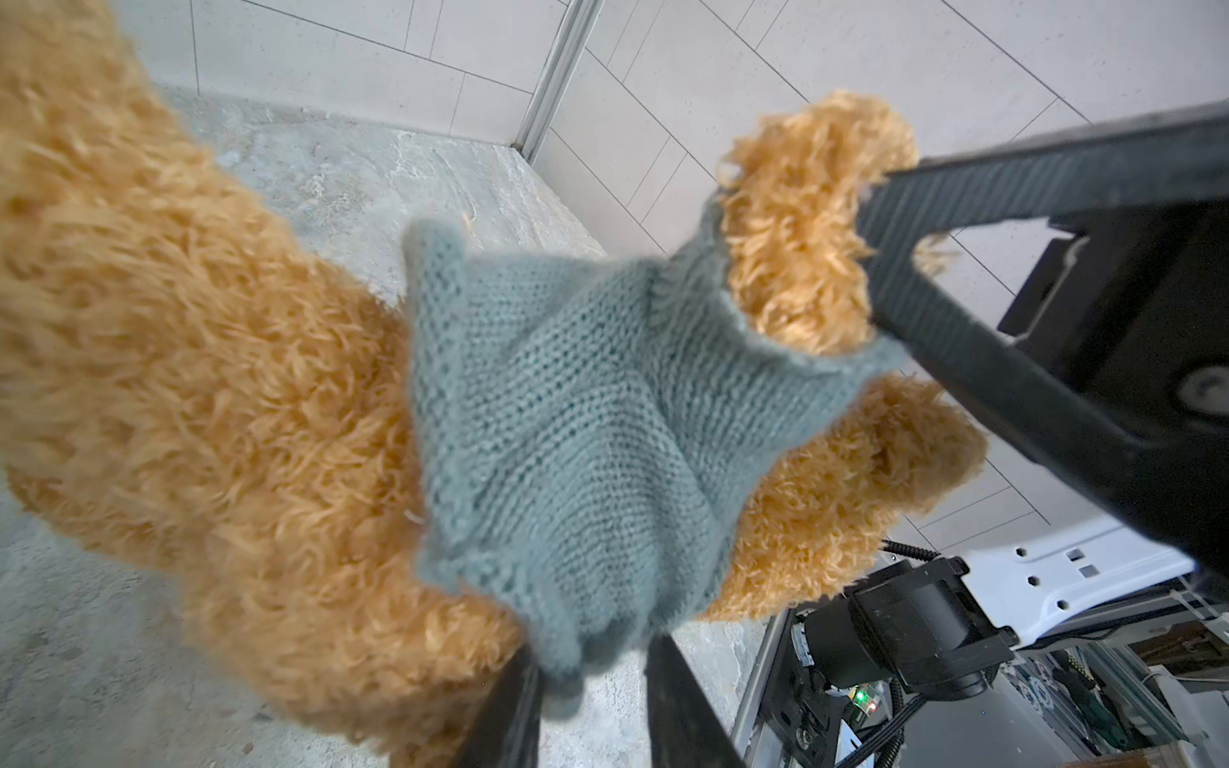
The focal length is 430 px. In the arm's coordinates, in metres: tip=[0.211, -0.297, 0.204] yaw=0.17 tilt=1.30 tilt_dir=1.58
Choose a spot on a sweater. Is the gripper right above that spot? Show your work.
Sweater: at (565, 411)
Going straight down, the gripper lands at: (589, 657)
Error right in the image ≈ -0.026 m
Error up in the image ≈ 0.025 m
Image right, in the arm's axes = (cos(yaw), sin(yaw)) = (cos(0.17), sin(0.17)) = (0.986, 0.169)
Image up, in the arm's axes = (-sin(yaw), cos(yaw)) = (-0.169, 0.986)
Move = error right · image right + error up · image up = -0.026 · (0.986, 0.169) + 0.025 · (-0.169, 0.986) = (-0.030, 0.020) m
Target = tip + move = (0.211, -0.297) + (-0.030, 0.020) = (0.181, -0.277) m
Distance to move = √((-0.030)² + 0.020²) = 0.036 m
Lined up (within 0.02 m)? 0.036 ≥ 0.02, so no
